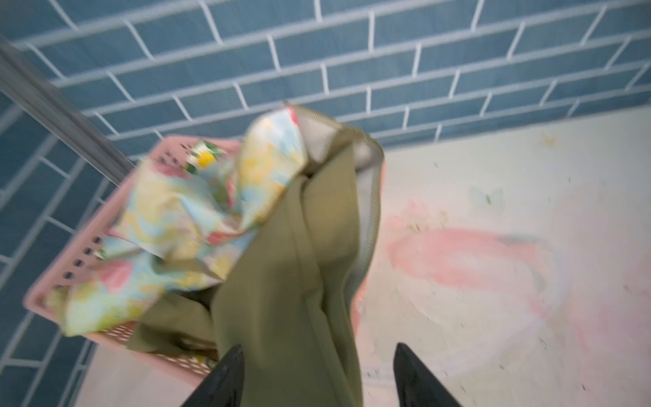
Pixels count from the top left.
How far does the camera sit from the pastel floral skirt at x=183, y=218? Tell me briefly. From the viewpoint of this photo, the pastel floral skirt at x=183, y=218 is 21.6 centimeters away.
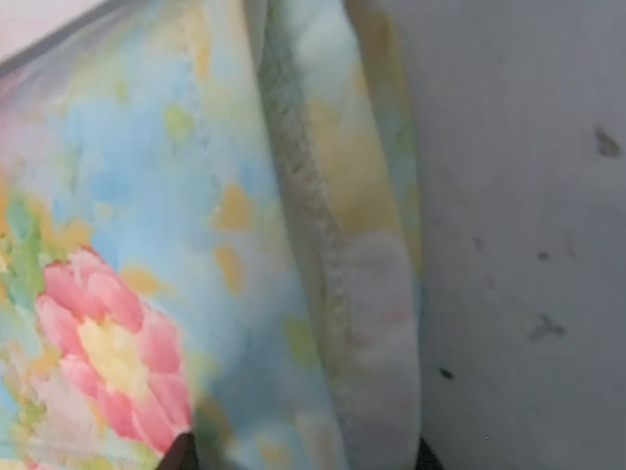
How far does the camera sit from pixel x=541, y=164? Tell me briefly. From the viewpoint of this photo, pixel x=541, y=164 is 8.3 centimeters away.
